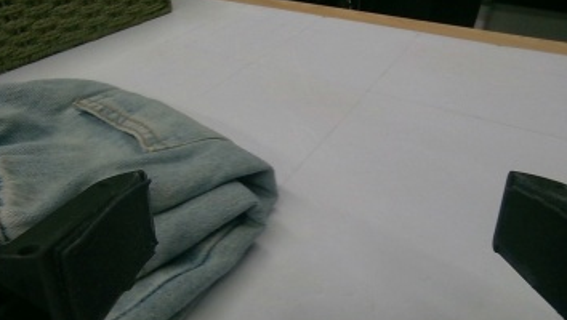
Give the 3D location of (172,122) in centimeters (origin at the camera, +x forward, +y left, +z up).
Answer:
(19.6, 6.1, 2.1)

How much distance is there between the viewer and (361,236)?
0.578ft

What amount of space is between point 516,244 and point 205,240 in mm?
118

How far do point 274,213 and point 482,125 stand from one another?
0.551 feet

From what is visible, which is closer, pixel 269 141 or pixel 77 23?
pixel 269 141

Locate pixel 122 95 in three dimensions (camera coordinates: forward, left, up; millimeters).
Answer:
(226, 102, 41)

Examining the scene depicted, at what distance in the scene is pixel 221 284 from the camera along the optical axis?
0.159 meters

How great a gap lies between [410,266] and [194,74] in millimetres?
256

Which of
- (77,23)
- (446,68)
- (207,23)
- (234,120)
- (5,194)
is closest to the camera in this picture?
(5,194)

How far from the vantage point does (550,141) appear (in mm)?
230

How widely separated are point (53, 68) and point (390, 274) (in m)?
0.370

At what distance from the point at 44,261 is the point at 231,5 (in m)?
0.492

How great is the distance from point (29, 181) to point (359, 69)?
265mm

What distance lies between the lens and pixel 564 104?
26.4 centimetres

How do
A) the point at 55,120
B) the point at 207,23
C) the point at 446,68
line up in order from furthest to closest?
the point at 207,23 > the point at 446,68 > the point at 55,120

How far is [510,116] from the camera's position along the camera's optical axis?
25.5 cm

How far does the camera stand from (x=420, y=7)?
1.550 meters

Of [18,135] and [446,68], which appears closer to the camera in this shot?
[18,135]

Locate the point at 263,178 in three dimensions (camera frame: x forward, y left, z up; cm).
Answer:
(18.1, 1.0, -1.0)

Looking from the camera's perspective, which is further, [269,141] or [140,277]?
[269,141]

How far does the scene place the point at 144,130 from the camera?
0.189m

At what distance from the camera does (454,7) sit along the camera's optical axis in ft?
4.719

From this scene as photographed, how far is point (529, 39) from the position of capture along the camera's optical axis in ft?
1.232
